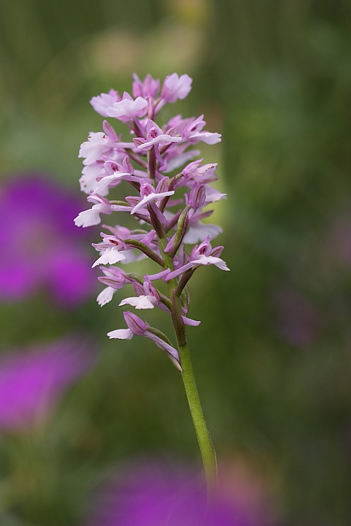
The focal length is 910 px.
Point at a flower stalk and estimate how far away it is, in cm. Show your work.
Pixel: (159, 213)
Opposite edges: (133, 76), (209, 488)
Span in pixels = sqrt((209 - 133)**2 + (488 - 76)**2) = 419 px
Real span ~ 9.7 cm
Distance = focal length * real span / span in pixels = 910 * 9.7 / 419 = 21.1 cm
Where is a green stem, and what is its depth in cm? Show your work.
Pixel: (193, 392)
Opposite edges: (161, 238), (212, 491)
Span in pixels = sqrt((212 - 161)**2 + (491 - 238)**2) = 258 px
Real span ~ 5.1 cm
Distance = focal length * real span / span in pixels = 910 * 5.1 / 258 = 18.0 cm
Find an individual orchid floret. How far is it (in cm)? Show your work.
Pixel: (147, 332)
Opposite edges: (123, 315), (178, 354)
Span in pixels = sqrt((178 - 123)**2 + (354 - 315)**2) = 67 px
Real span ~ 1.5 cm
Distance = focal length * real span / span in pixels = 910 * 1.5 / 67 = 20.4 cm
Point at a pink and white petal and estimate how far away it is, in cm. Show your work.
Pixel: (151, 198)
Opposite edges: (130, 212), (173, 190)
Span in pixels = sqrt((173 - 130)**2 + (212 - 190)**2) = 48 px
Real span ~ 1.0 cm
Distance = focal length * real span / span in pixels = 910 * 1.0 / 48 = 19.0 cm
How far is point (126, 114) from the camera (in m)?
0.215
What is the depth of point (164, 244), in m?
0.201
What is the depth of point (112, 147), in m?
0.222
